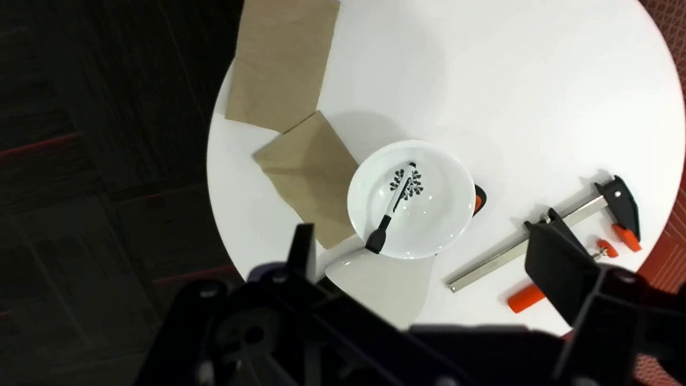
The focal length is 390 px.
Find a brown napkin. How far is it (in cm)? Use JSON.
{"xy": [315, 173], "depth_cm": 50.2}
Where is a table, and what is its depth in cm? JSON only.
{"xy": [536, 96], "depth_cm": 47.3}
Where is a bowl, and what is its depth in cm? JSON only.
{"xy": [445, 212], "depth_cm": 49.0}
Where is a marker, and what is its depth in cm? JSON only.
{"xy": [393, 208], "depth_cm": 47.5}
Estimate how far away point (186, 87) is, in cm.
115.7
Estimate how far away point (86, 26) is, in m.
1.104
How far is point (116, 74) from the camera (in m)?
1.151
